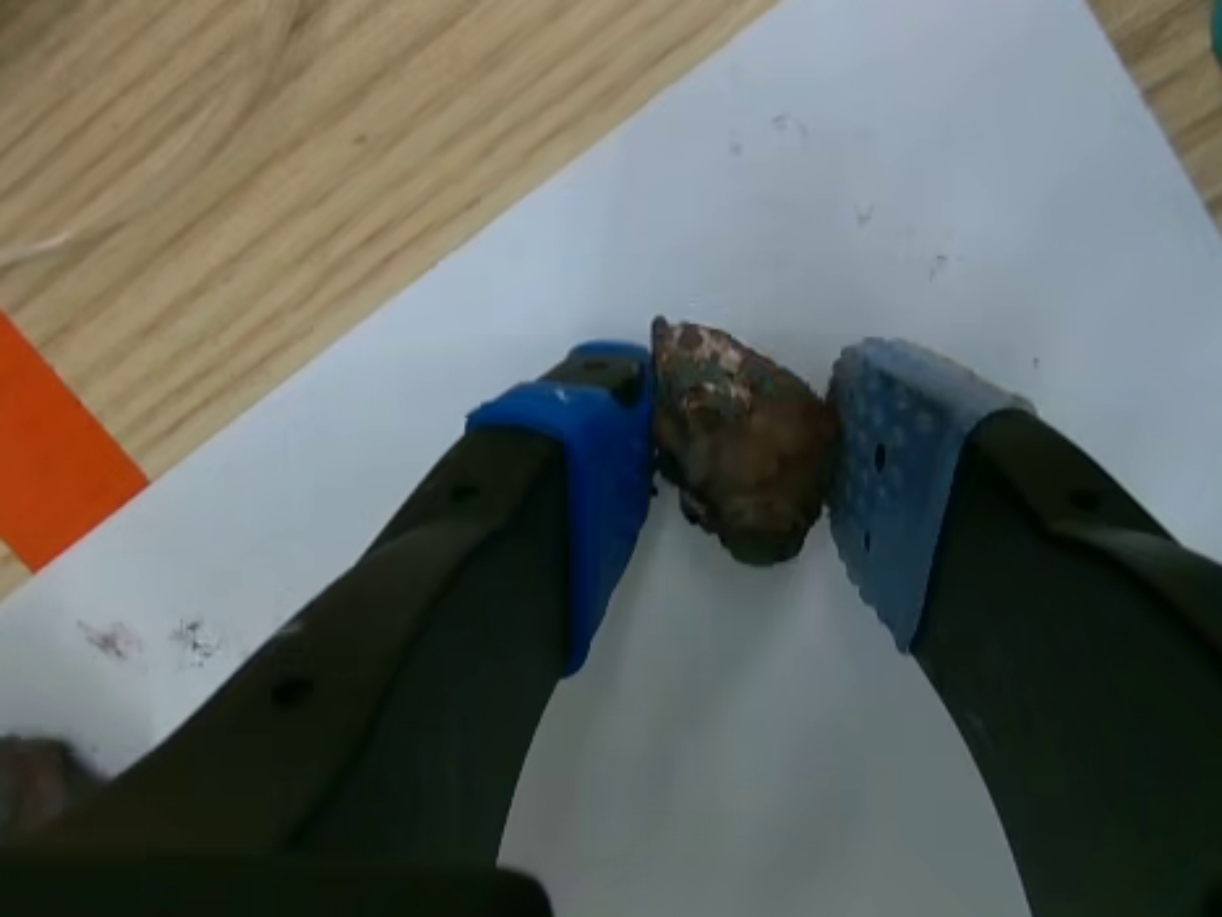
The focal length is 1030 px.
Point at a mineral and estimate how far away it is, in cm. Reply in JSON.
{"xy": [740, 442], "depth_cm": 12.3}
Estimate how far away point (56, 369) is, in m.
0.119
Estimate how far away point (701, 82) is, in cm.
11.0
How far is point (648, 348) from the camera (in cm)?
11.7
